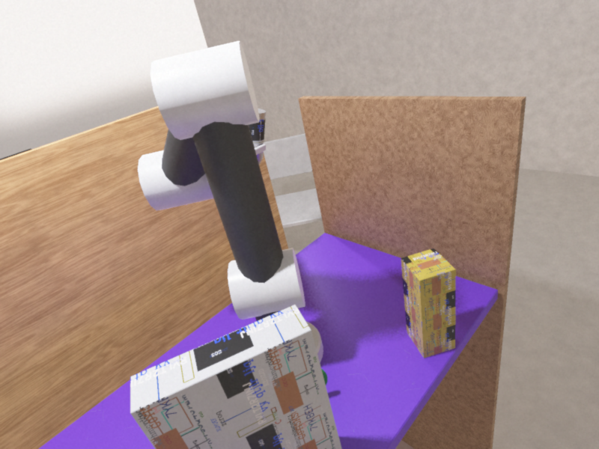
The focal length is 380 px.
**Tell me how far into the scene the surface at (126, 188) sits, measured from the camera. A rough figure will do.**
~37 inches.

**depth of the box at (430, 301)
A rough figure will do.**
~26 inches.

**Nearer to camera: the surface at (322, 414), or the surface at (55, 273)?**
The surface at (322, 414).

**depth from camera for the surface at (222, 268)
A rough figure will do.**
~47 inches.

**I want to know how far the box at (430, 301) is from the surface at (55, 273). A rough figure will do.**
~32 inches.

**How far from the camera would you say the surface at (322, 334) is? A rough figure will do.**
~32 inches.

**distance camera the surface at (320, 400)
A rough figure will do.**
~20 inches.

**From this vantage point, how far off is the surface at (207, 205)? A rough figure will do.**
~44 inches.

